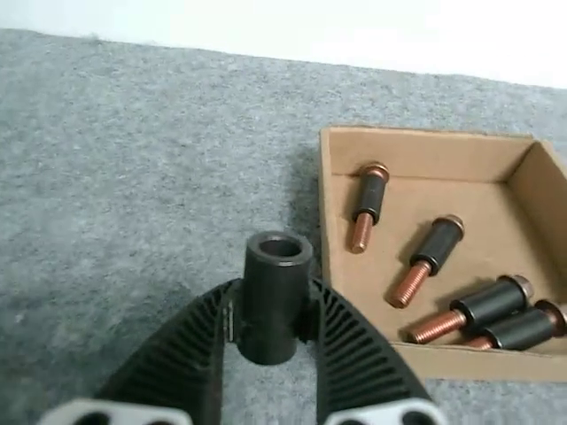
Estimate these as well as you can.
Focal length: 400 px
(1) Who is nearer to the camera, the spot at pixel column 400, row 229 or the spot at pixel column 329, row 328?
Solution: the spot at pixel column 329, row 328
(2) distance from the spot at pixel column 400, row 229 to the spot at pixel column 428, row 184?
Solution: 5.4 centimetres
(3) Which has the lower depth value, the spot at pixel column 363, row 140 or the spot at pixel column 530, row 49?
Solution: the spot at pixel column 363, row 140
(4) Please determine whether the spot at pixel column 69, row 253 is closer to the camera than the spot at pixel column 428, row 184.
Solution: yes
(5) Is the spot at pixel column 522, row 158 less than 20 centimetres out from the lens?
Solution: no
